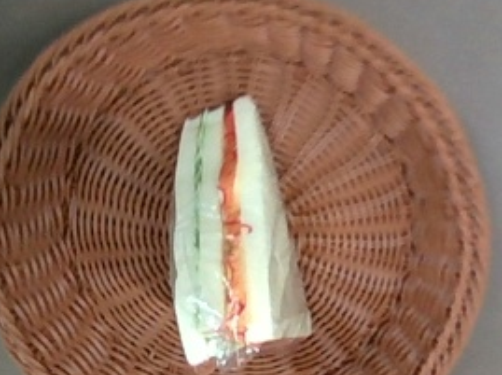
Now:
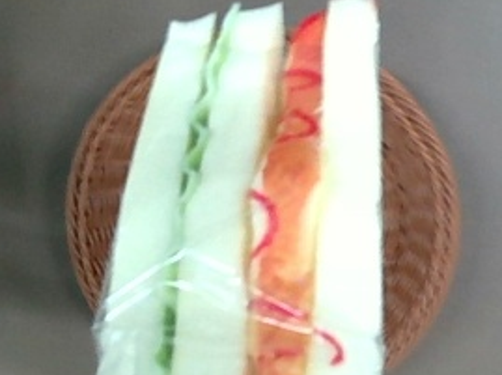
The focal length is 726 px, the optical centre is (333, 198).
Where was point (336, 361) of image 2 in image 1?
moved
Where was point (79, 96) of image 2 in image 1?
[45, 7]
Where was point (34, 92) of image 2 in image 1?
out of view
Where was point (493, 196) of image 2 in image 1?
out of view
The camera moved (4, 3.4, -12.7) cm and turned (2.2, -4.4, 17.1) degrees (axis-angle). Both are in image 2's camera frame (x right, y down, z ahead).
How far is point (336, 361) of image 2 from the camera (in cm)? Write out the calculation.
Match in image 1: it moved, so can't triangulate
Depth by eye ≈ 13.1 cm
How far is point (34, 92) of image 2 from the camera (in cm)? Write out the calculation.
Match in image 1: out of view, so can't triangulate
Depth by eye ≈ 57.8 cm
